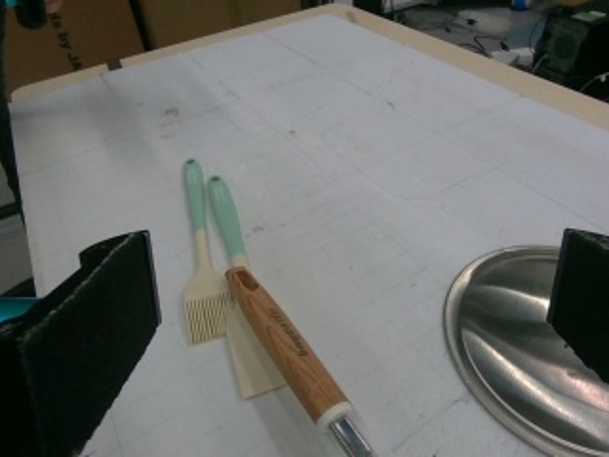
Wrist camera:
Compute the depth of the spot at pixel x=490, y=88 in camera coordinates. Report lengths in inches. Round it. 19 in
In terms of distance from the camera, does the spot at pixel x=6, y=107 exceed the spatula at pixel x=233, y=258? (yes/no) yes
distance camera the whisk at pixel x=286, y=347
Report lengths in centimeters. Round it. 22 cm
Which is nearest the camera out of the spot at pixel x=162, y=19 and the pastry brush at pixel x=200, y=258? the pastry brush at pixel x=200, y=258
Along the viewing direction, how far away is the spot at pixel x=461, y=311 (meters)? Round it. 0.26 m
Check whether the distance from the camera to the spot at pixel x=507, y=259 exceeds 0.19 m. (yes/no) yes
